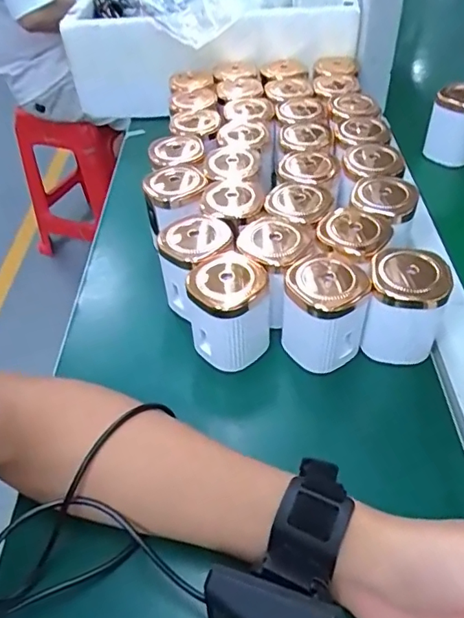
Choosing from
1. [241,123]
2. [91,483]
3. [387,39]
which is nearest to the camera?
[91,483]

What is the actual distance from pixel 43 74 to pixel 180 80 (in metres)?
0.827

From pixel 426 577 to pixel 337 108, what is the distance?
464mm

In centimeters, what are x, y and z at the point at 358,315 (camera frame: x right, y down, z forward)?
(9.4, 0.5, 37.5)

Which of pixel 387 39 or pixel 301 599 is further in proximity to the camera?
pixel 387 39

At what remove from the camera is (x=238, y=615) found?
24.4 centimetres

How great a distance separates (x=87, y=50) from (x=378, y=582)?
703 millimetres

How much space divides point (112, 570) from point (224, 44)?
57.6 cm

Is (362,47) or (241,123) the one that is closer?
(241,123)

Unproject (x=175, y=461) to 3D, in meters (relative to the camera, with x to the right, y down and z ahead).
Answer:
(-0.032, 0.086, 0.284)

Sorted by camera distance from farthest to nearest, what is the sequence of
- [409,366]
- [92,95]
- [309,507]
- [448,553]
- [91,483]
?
[92,95] → [409,366] → [91,483] → [309,507] → [448,553]

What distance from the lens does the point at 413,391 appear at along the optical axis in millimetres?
389

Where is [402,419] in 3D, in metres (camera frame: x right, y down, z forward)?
(0.132, 0.086, 0.391)

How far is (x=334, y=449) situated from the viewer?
1.343ft

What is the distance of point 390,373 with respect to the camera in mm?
394

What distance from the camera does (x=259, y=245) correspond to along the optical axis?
1.285ft

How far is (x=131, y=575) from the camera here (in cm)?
29.7

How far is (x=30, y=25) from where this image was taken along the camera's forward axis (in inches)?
42.11

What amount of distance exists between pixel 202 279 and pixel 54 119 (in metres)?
1.099

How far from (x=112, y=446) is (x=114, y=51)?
0.604m

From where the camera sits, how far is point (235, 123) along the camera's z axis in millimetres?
537

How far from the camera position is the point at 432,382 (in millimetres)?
384

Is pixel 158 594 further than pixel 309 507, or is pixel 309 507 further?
pixel 158 594
